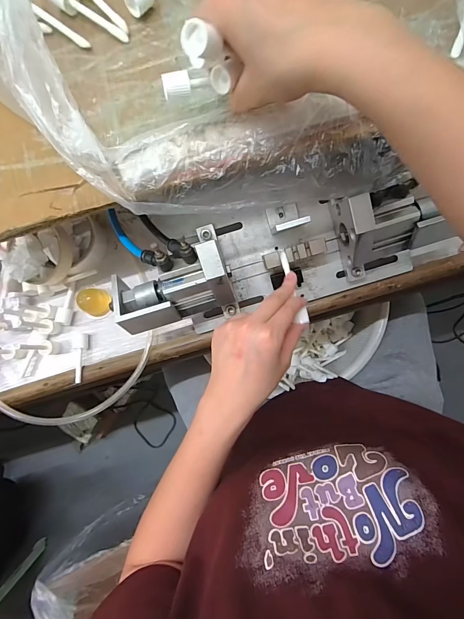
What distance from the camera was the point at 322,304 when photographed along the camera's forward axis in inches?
15.66

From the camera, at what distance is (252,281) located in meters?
0.393

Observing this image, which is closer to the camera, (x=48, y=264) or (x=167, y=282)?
(x=167, y=282)

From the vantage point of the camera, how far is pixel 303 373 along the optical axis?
1.967 ft

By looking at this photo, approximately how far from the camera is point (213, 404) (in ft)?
0.941

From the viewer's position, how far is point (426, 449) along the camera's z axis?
0.232 metres

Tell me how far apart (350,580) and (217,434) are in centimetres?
14.3

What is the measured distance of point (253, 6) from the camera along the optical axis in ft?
0.647

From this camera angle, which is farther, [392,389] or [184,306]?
[392,389]

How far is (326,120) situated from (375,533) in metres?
0.312

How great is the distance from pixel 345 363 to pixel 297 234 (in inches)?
12.30

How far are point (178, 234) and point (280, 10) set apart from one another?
0.755ft

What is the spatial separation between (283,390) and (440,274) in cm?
30.4

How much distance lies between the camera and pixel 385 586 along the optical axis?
161 millimetres

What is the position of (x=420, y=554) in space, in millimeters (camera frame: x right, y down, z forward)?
(113, 147, 175)

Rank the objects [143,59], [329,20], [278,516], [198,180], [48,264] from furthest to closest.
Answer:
[48,264]
[143,59]
[198,180]
[278,516]
[329,20]

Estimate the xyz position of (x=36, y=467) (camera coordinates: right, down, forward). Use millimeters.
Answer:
(-674, 552, 1119)

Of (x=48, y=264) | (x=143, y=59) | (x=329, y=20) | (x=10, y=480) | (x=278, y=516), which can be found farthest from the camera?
(x=10, y=480)

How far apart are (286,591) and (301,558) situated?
2.0 centimetres

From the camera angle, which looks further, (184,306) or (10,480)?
(10,480)

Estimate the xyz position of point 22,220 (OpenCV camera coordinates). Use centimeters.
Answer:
(-18.8, -7.8, 30.5)

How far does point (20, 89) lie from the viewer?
10.09 inches

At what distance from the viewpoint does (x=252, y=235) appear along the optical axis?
38.2 centimetres
